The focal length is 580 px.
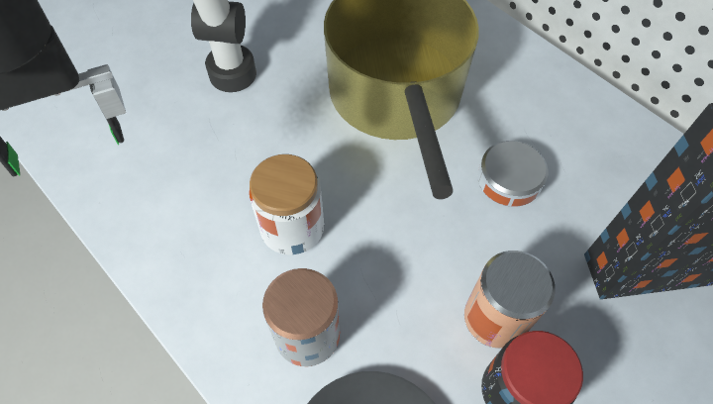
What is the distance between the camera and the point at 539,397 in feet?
1.724

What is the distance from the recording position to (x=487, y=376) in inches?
23.43

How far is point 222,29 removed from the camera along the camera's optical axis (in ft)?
2.428

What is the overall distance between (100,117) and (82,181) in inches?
4.19

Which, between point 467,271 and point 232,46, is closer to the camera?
point 467,271

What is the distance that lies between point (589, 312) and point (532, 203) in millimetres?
155

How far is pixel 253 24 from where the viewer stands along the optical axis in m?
0.905

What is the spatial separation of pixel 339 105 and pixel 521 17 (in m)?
0.375

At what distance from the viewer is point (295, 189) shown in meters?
0.624

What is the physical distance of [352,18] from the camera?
2.709 ft

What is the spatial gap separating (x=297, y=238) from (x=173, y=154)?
0.237 meters

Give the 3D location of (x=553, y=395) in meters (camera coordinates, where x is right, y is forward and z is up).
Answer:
(0.182, 0.526, -0.179)

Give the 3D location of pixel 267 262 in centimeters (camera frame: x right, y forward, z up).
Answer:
(-10.8, 70.1, -7.4)

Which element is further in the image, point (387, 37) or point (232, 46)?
point (387, 37)

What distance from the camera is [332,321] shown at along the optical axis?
1.822ft

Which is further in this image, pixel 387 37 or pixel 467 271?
pixel 387 37

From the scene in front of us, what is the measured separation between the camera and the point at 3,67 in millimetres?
344
